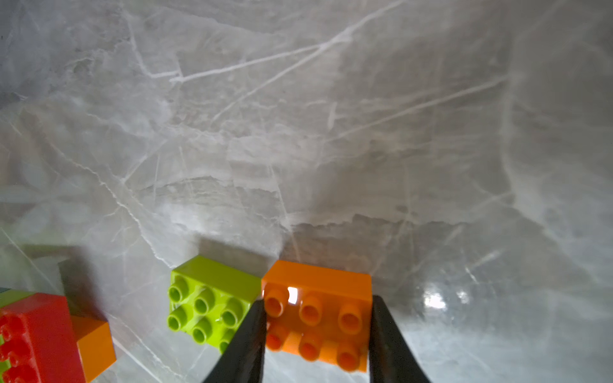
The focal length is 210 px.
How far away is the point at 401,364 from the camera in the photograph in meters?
0.062

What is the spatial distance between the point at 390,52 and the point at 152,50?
0.414 ft

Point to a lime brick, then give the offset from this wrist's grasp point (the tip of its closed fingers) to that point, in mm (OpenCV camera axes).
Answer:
(209, 308), offset (-47, 3, 10)

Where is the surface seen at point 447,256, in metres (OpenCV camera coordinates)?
(0.061, 0.026, 0.092)

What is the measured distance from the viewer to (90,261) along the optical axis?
0.163 m

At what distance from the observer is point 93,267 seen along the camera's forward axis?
6.40 inches

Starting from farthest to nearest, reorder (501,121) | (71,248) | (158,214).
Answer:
1. (71,248)
2. (158,214)
3. (501,121)

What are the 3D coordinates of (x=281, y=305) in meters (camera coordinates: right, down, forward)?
(-0.010, 0.045, 0.091)

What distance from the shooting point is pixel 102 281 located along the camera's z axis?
162mm

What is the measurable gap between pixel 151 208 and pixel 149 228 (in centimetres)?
1.3

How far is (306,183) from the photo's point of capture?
10.6cm

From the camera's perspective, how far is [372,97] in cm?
9.2

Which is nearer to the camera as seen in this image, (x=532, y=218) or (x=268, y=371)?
(x=532, y=218)

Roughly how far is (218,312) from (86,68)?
16.3 centimetres

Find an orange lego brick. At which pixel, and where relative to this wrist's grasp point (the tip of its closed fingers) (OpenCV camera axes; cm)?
(318, 318), offset (0.5, -0.2, -0.8)

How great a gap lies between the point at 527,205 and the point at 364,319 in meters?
0.075

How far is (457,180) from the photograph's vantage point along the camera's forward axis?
87 mm

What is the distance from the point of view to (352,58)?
92 mm

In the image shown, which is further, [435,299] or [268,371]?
[268,371]
